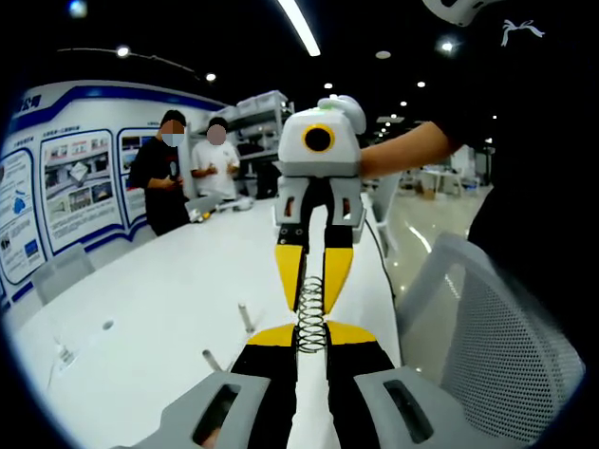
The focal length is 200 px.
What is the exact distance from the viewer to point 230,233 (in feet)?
2.878

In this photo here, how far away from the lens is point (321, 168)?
182mm

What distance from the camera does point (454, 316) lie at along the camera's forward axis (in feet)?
0.604

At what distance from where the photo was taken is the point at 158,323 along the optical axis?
311mm

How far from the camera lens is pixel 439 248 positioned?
9.95 inches

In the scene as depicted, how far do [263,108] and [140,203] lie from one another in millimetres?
1872

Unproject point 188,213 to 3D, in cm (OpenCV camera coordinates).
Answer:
(-85.2, -9.2, 137.8)

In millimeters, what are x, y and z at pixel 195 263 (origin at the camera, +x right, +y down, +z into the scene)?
(-348, 127, 598)

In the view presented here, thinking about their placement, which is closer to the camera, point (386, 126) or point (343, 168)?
point (343, 168)

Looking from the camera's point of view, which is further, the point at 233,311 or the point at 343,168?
the point at 233,311

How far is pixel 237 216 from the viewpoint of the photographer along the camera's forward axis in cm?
121.8

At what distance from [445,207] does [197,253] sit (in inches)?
178.11

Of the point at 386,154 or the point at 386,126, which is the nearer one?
the point at 386,154

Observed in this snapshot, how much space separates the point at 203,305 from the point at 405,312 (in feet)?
1.321

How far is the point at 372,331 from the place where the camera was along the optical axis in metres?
0.271

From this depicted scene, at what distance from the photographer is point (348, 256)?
137mm

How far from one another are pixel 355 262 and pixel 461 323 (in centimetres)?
33.9
